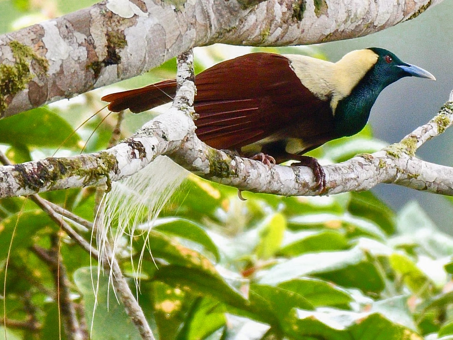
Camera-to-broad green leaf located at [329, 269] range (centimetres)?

99.7

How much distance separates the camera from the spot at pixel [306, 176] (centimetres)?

87.8

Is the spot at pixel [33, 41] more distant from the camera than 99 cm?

No.

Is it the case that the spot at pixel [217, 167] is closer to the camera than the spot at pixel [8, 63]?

No.

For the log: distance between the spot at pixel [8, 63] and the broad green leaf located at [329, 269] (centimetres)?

51.7

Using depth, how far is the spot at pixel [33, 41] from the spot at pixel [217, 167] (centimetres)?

22.2

